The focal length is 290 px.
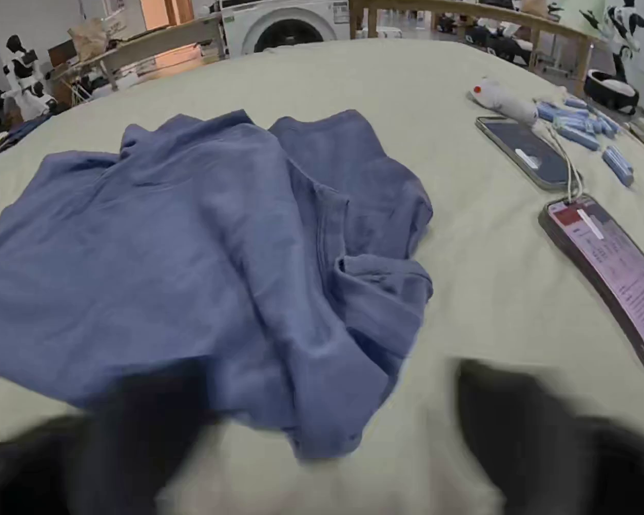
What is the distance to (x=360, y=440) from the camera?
0.114 meters

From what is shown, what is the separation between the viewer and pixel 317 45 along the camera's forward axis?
748mm

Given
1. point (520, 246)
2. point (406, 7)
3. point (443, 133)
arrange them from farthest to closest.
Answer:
point (406, 7)
point (443, 133)
point (520, 246)

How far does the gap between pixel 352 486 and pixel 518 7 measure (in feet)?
8.515

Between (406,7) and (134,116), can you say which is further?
(406,7)

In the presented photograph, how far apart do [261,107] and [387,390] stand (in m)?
0.396

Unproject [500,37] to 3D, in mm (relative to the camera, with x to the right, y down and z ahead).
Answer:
(2361, -2845, 2605)

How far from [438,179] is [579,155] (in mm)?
228

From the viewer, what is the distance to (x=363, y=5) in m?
0.982

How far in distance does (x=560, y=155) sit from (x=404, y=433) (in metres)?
0.333

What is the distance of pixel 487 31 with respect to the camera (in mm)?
3028

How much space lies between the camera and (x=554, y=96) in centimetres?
40.9

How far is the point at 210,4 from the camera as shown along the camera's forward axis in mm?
3949

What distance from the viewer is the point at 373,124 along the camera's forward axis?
0.313m

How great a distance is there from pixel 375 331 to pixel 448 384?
4.7 centimetres

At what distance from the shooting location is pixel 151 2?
385.2 cm

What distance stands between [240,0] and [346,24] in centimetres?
50.0

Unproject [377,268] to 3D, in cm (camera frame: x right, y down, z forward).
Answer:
(3.0, 0.6, 15.7)

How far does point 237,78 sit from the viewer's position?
539 mm

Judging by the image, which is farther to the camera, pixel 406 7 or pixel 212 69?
pixel 406 7

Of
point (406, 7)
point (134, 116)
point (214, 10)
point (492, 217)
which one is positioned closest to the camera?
point (492, 217)

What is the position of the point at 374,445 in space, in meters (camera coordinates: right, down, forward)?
(0.023, 0.086, 0.114)

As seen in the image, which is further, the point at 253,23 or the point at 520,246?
the point at 253,23
